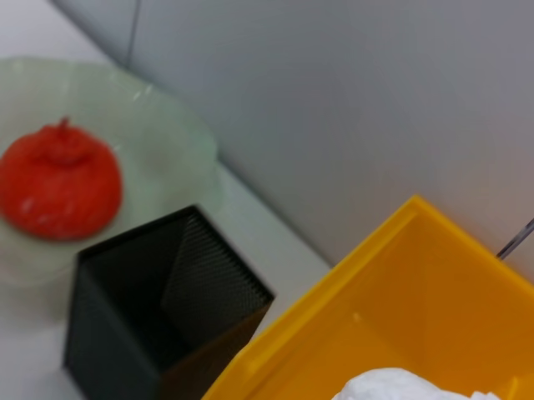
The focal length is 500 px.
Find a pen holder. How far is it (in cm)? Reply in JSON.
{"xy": [125, 333], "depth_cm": 22.0}
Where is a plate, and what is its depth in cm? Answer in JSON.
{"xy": [158, 133], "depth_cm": 43.1}
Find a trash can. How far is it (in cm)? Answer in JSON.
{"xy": [400, 292], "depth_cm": 38.2}
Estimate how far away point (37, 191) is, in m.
0.34
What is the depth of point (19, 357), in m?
0.30
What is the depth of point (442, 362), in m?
0.38
